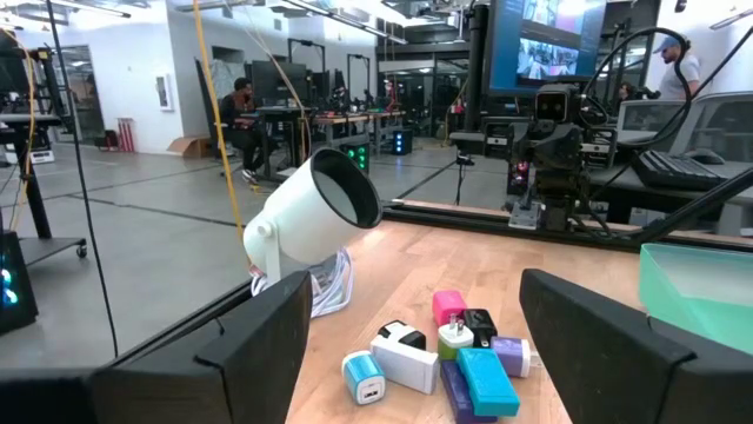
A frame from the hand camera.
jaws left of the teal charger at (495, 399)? yes
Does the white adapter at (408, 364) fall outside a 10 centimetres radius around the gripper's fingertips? yes
